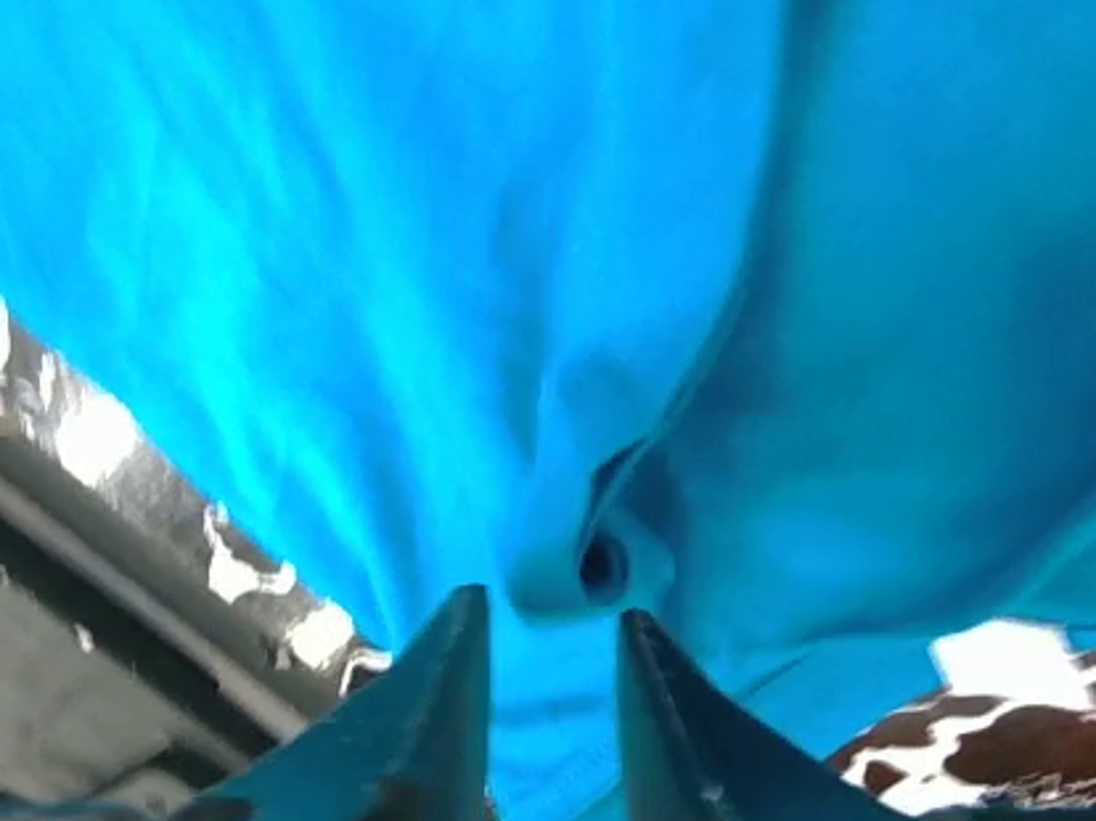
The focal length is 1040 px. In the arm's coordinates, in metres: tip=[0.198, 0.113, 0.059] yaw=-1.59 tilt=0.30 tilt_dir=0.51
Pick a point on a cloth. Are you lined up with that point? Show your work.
Cloth: pixel (822, 255)
Spot straight below the gripper: (561, 563)
Offset right in the picture ~ 0.035 m
Offset up in the picture ~ 0.042 m
Picture right, in the arm's axes = (cos(yaw), sin(yaw)) = (cos(-1.59), sin(-1.59)) = (-0.019, -1.000)
Picture up, in the arm's axes = (-sin(yaw), cos(yaw)) = (1.000, -0.019)
Move = offset right * picture right + offset up * picture up = 0.035 * (-0.019, -1.000) + 0.042 * (1.000, -0.019) = (0.041, -0.036) m
New position = tip + move = (0.198, 0.113) + (0.041, -0.036) = (0.239, 0.077) m
Length of the move = sqrt(0.041**2 + (-0.036)**2) = 0.055 m
Lined up (within 0.02 m)? 0.055 >= 0.02, so no
